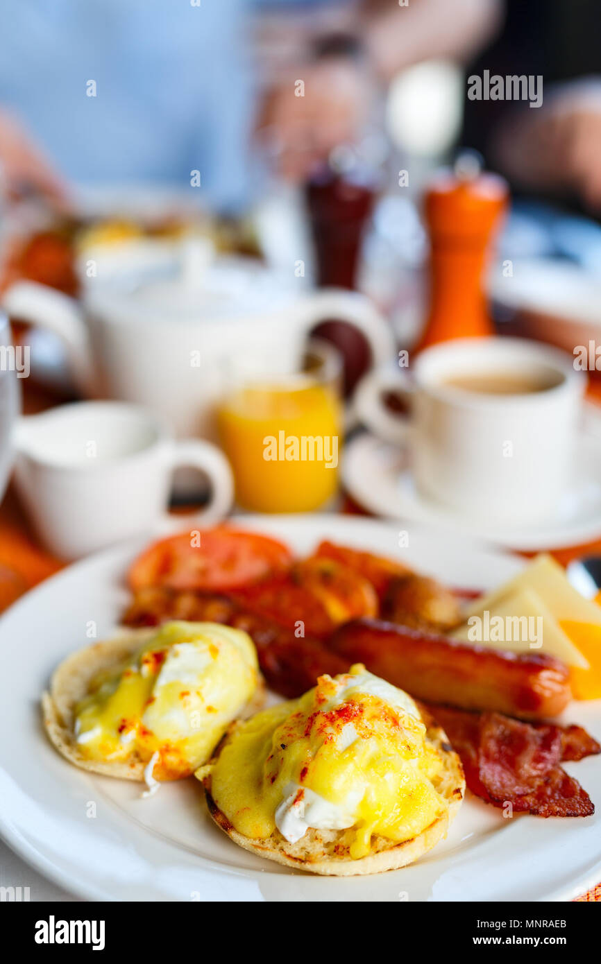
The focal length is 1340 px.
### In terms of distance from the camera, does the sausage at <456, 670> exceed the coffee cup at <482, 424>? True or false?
False

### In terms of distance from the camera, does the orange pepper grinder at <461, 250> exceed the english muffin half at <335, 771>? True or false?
True

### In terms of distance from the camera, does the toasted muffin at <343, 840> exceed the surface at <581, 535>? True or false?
False

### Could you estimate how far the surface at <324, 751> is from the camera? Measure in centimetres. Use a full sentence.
The camera is separated from the surface at <324, 751> by 46.9 centimetres.

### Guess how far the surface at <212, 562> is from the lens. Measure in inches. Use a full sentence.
The distance between the lens and the surface at <212, 562> is 24.6 inches.

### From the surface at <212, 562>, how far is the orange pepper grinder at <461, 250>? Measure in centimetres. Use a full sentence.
The direct distance between the surface at <212, 562> and the orange pepper grinder at <461, 250> works out to 26.2 centimetres.

